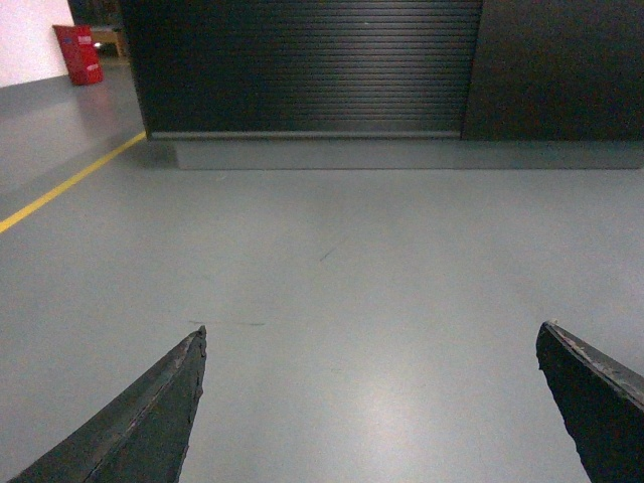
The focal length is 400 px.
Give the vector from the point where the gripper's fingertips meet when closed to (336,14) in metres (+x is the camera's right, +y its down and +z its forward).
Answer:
(0.014, -0.886, 1.365)

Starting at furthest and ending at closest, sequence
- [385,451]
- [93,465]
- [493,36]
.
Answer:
[493,36] → [385,451] → [93,465]

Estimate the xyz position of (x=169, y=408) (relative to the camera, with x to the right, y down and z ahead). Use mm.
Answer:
(-32, 32, 81)

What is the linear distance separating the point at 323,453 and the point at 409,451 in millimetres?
146

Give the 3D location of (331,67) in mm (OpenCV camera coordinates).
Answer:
(5, -709, 1562)

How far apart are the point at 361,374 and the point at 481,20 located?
1.363 meters

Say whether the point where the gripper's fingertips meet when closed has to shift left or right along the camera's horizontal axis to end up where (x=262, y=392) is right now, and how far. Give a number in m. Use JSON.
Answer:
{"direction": "left", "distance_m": 0.142}

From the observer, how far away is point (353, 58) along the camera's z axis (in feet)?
5.071

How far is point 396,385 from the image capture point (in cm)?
80.2

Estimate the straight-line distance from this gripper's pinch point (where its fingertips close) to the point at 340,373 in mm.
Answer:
764

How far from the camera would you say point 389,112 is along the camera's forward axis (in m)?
1.641

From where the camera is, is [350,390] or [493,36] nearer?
[350,390]

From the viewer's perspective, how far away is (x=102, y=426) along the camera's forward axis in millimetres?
70

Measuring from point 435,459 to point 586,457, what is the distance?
681 millimetres

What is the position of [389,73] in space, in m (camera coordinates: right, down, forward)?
(0.233, -0.689, 1.571)

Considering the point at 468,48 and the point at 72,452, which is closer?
the point at 72,452

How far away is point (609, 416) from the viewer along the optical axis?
74 mm

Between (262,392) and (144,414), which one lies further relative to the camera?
(262,392)

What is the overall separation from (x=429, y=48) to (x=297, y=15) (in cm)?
50.8

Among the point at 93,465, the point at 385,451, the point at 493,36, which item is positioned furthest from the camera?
the point at 493,36

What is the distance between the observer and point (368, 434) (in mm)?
716

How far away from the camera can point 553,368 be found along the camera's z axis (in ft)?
0.302

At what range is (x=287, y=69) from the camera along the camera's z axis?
61.71 inches

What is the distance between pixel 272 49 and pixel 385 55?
1.428 feet

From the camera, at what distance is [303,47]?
1525mm

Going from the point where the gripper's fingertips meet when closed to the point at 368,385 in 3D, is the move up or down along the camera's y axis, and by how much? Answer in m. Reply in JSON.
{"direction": "down", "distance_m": 0.248}

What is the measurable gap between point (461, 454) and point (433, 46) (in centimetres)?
140.9
